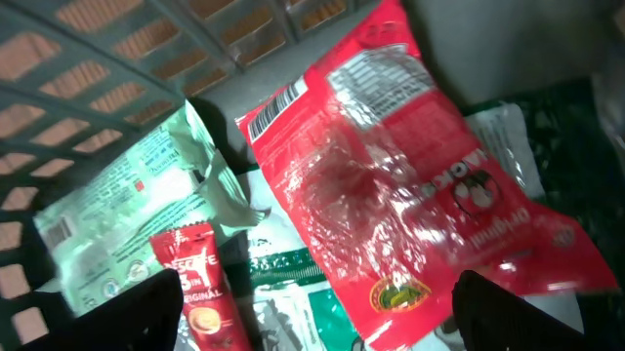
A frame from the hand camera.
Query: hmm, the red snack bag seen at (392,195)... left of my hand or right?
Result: The red snack bag seen at (392,195)? right.
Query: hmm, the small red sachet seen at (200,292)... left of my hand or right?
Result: The small red sachet seen at (200,292)? left.
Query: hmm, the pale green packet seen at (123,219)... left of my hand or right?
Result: The pale green packet seen at (123,219)? left.
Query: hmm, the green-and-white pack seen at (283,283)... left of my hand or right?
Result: The green-and-white pack seen at (283,283)? left.
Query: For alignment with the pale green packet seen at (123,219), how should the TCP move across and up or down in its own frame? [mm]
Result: Shift 104 mm left and 26 mm down.
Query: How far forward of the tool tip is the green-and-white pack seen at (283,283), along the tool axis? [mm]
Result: About 63 mm, forward only.
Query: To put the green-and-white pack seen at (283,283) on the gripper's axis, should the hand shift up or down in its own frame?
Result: It's down.
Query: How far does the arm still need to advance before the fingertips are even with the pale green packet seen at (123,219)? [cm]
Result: 7.3 cm in the pointing direction.
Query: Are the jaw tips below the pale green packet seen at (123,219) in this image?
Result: Yes.
